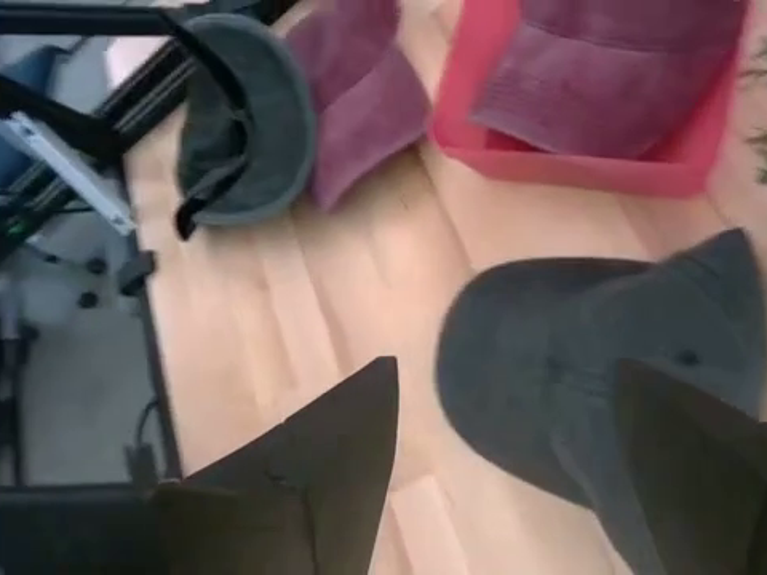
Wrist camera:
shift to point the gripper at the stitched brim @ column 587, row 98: 66 mm to the right / 56 mm up.
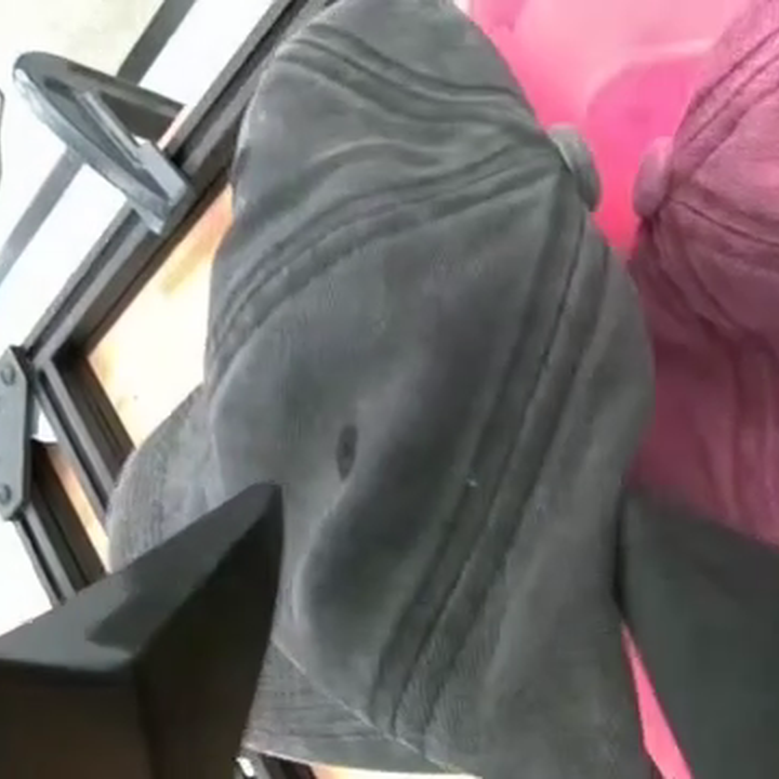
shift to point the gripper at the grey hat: 4 mm to the left / 20 mm up.
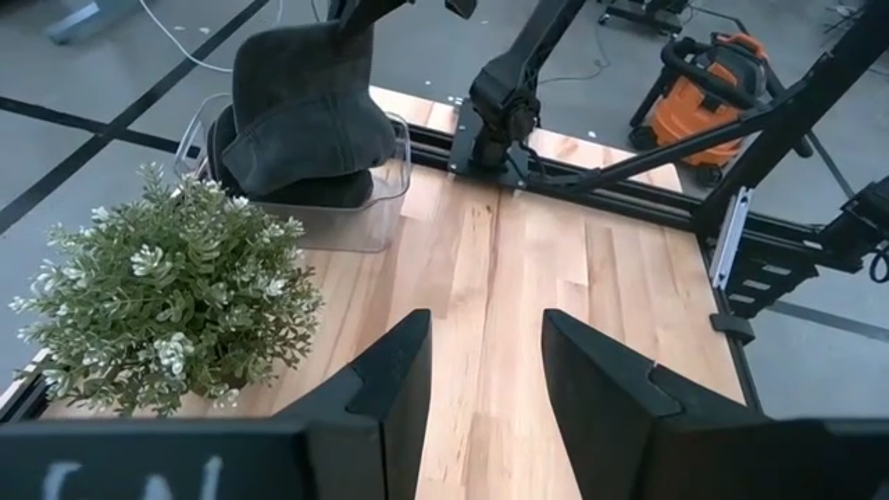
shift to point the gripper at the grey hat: 153 mm to the left / 14 mm up.
